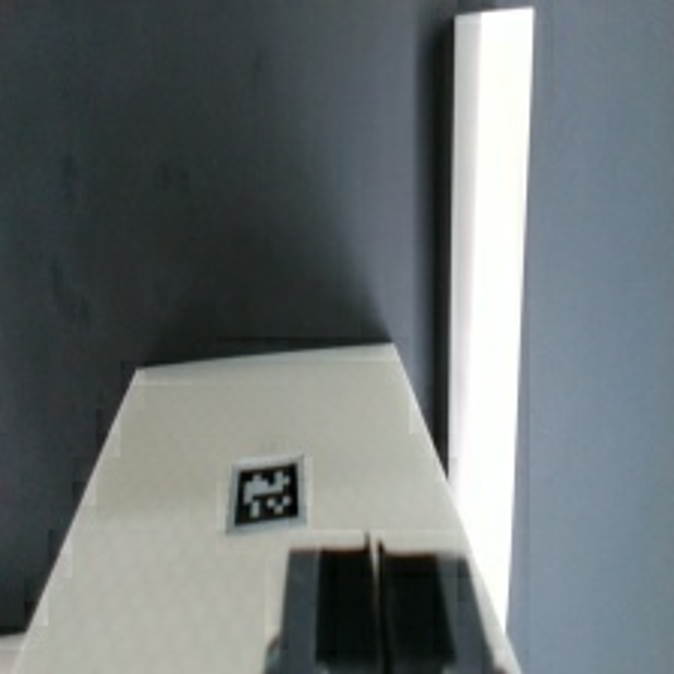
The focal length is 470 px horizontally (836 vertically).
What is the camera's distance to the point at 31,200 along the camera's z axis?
19.8 cm

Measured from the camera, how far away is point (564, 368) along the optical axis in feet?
0.803

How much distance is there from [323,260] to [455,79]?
74mm

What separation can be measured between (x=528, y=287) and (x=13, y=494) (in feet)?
0.817

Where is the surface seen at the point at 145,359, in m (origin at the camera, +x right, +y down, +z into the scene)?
(-0.089, 0.007, 0.216)

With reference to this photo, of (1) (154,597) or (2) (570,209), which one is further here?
(2) (570,209)

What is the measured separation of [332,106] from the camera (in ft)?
0.680

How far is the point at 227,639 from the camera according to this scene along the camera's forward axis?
120 millimetres

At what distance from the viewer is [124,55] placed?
0.633 ft

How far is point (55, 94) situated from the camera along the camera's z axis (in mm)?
192

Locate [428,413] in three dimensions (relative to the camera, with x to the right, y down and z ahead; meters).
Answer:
(0.044, 0.023, 0.239)

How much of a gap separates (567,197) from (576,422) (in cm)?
6.9

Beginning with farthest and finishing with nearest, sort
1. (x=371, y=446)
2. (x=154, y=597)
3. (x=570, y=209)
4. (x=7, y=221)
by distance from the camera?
1. (x=570, y=209)
2. (x=7, y=221)
3. (x=371, y=446)
4. (x=154, y=597)

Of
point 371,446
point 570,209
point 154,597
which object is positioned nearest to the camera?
point 154,597

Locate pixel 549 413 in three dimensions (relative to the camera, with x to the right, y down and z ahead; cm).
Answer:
(10.8, 2.4, 24.8)

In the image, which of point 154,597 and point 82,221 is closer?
point 154,597

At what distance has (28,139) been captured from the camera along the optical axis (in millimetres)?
194

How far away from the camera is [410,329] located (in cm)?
23.0

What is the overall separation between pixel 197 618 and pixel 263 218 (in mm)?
112

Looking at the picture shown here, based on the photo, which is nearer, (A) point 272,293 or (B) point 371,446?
(B) point 371,446

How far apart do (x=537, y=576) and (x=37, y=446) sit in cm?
25.6

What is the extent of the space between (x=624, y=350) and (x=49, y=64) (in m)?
0.277

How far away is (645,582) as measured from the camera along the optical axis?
27.8 centimetres
